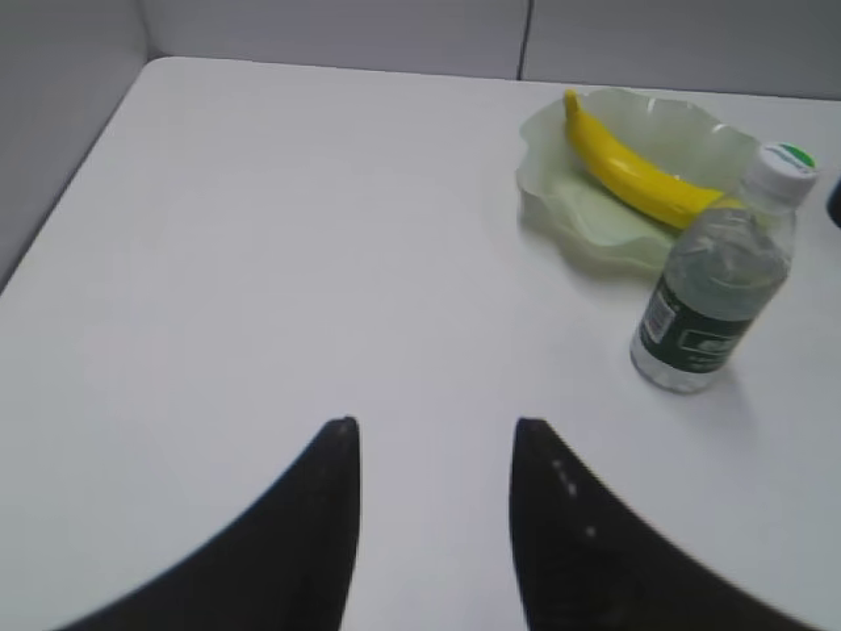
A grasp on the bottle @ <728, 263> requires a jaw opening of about 58 mm.
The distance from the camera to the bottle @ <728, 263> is 353 mm.
